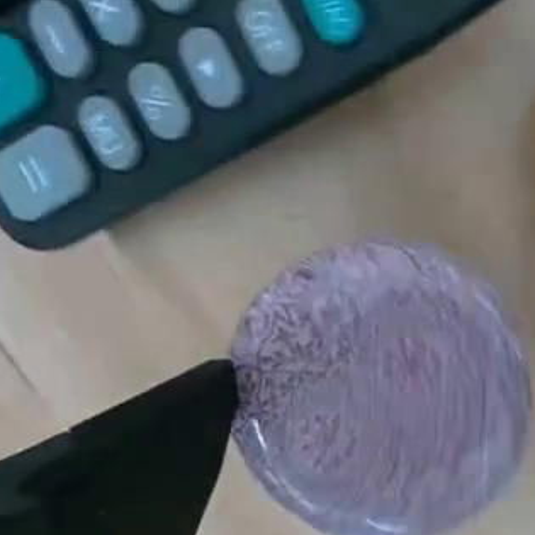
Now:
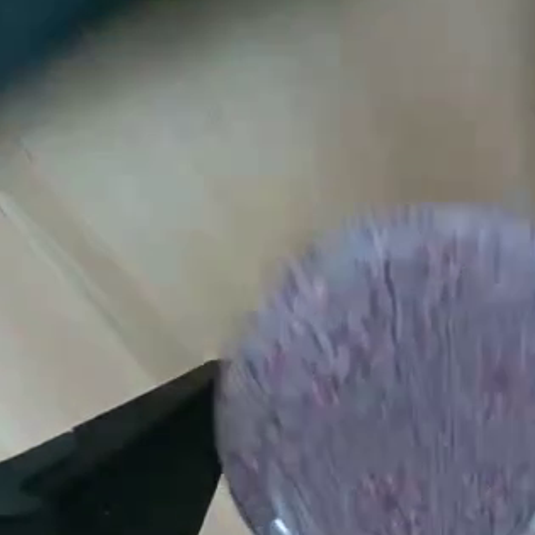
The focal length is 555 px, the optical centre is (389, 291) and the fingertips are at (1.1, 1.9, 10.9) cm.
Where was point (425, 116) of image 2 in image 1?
[439, 228]
